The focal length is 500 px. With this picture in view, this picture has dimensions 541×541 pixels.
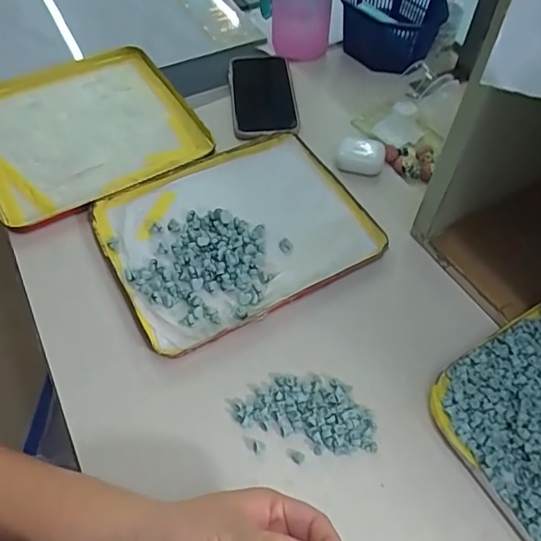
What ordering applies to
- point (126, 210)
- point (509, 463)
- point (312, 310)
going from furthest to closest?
point (126, 210) → point (312, 310) → point (509, 463)

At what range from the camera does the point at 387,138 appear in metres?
0.611

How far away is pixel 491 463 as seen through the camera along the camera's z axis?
0.369 metres

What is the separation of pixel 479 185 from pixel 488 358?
15.6 cm

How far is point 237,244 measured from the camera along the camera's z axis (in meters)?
0.488

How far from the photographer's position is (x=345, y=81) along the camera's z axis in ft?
2.317

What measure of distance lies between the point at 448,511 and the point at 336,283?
207mm

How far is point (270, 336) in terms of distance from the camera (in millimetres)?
438

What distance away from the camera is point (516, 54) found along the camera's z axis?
28.9cm

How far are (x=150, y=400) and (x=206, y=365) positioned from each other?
0.172ft

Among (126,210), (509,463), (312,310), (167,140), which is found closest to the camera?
(509,463)

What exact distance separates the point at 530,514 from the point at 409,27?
0.566m

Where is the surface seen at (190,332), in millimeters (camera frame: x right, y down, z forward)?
(-70, 54, 437)

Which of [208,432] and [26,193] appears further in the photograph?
[26,193]

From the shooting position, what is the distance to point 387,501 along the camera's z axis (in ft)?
1.205

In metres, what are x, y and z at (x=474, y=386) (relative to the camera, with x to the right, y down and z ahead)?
(0.163, 0.092, 0.399)

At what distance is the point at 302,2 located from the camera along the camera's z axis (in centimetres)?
68.3

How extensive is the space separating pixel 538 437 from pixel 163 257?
0.353 meters

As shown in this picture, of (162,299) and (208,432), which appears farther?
(162,299)

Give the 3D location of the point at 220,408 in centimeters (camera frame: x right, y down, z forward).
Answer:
(-4.0, 11.0, 40.0)

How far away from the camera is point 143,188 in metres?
0.540

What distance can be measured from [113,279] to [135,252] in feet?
0.117
